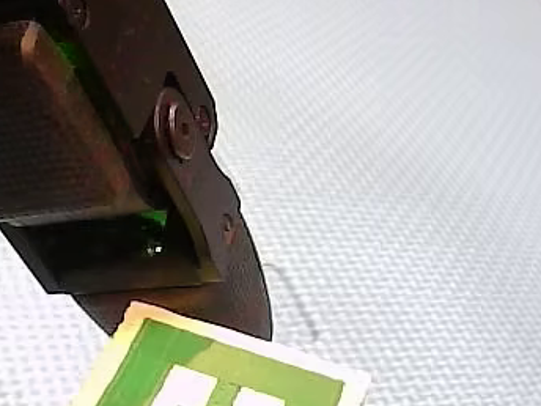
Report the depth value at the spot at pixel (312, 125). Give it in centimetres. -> Its depth is about 39.4 centimetres.
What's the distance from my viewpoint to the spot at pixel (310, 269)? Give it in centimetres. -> The depth is 31.8 centimetres.
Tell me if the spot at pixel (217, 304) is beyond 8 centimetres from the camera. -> yes
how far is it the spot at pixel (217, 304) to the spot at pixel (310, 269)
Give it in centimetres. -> I'd say 17.7 centimetres.
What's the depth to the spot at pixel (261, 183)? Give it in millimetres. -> Somewhere near 349 millimetres.
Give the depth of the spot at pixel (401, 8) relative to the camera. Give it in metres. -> Approximately 0.536 metres.
